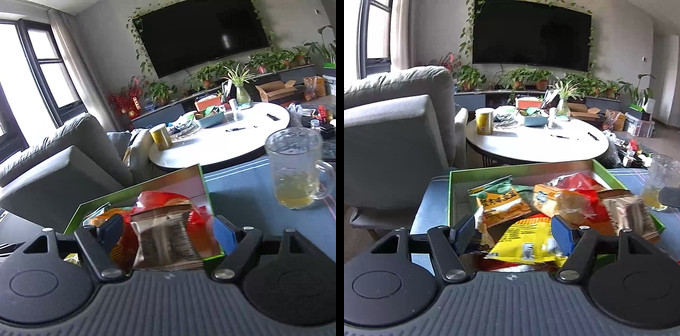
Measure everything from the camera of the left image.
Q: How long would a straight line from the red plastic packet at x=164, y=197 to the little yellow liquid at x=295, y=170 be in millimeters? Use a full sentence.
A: The red plastic packet at x=164, y=197 and the little yellow liquid at x=295, y=170 are 187 mm apart.
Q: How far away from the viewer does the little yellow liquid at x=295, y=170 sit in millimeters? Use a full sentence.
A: In camera coordinates, the little yellow liquid at x=295, y=170 has a depth of 208 mm.
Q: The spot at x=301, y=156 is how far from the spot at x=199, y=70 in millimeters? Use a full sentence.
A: A straight line from the spot at x=199, y=70 to the spot at x=301, y=156 would be 2423 mm long.
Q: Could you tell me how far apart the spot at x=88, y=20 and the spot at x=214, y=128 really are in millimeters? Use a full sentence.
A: Taking depth into account, the spot at x=88, y=20 and the spot at x=214, y=128 are 2515 mm apart.
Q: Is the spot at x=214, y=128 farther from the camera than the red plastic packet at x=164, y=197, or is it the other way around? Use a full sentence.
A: Ranking the spot at x=214, y=128 and the red plastic packet at x=164, y=197 by depth, the farther comes out as the spot at x=214, y=128.
